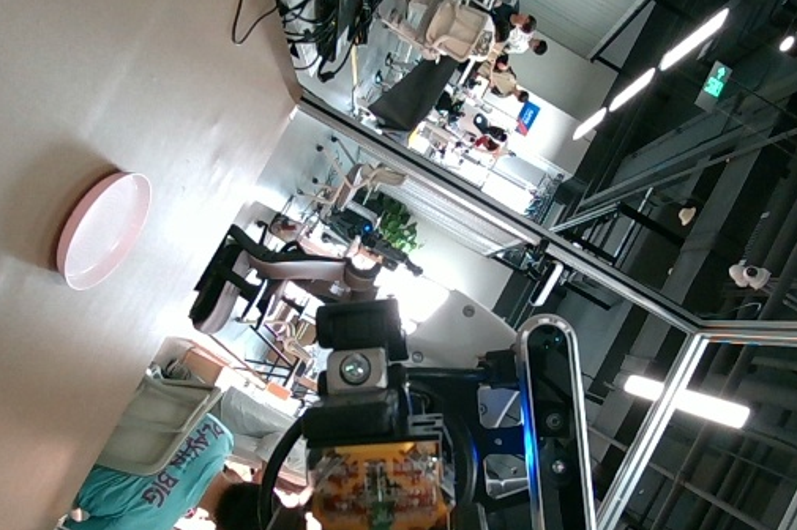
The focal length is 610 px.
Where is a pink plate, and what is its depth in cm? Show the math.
Pixel: (106, 221)
Edges: (73, 287), (129, 174)
Span in pixels = sqrt((129 - 73)**2 + (287 - 174)**2) = 126 px
Real span ~ 18.1 cm
Distance = focal length * real span / span in pixels = 610 * 18.1 / 126 = 87.6 cm
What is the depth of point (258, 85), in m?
1.206
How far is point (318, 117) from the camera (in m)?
1.416
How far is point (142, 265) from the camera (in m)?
1.122
